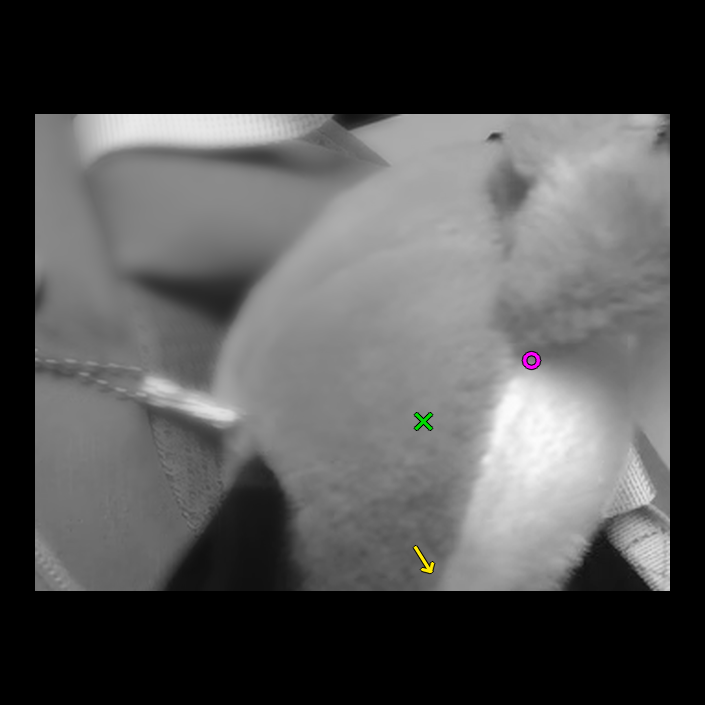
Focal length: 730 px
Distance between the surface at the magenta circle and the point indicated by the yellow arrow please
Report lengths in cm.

Approx. 2.8 cm.

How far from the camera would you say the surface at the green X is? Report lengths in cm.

Approx. 8.5 cm.

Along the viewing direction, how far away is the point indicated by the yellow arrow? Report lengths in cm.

Approx. 8.6 cm.

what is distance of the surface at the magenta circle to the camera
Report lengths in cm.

Approx. 8.3 cm.

